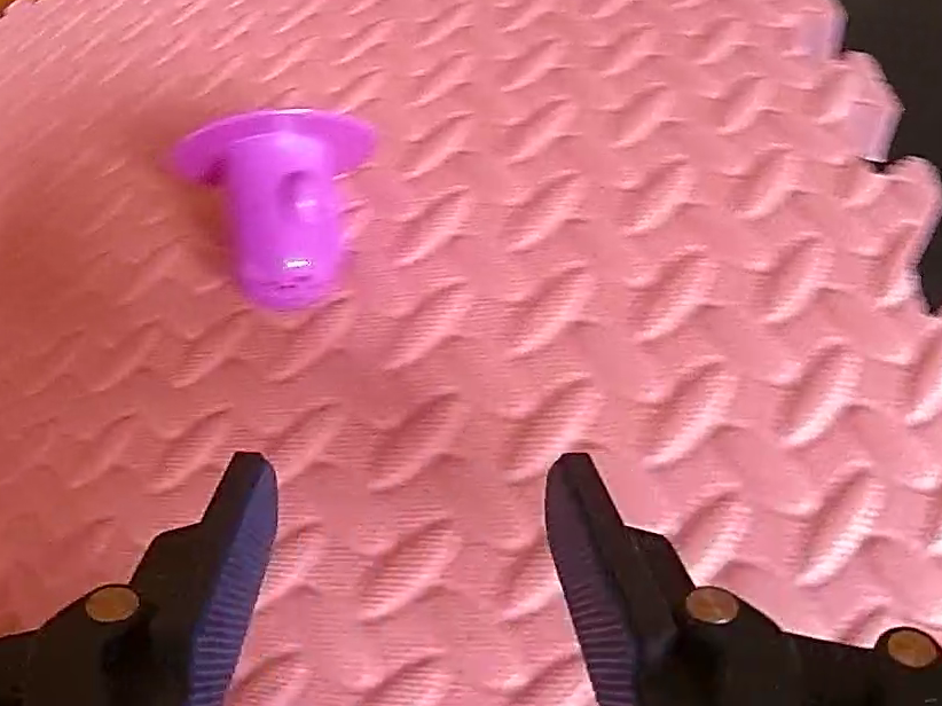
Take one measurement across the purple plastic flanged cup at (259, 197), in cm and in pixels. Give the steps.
Real size ≈ 4.5 cm
Edges: (237, 276), (284, 109)
Apparent size = sqrt((284 - 237)^2 + (276 - 109)^2) = 173 px
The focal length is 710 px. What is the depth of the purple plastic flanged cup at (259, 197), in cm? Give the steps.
Depth = focal length * real size / apparent size = 710 * 4.5 / 173 = 18.5 cm
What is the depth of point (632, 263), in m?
0.175
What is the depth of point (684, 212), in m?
0.179
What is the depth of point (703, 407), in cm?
14.9
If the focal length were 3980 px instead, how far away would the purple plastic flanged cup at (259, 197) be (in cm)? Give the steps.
Depth = focal length * real size / apparent size = 3980 * 4.5 / 173 = 103.5 cm
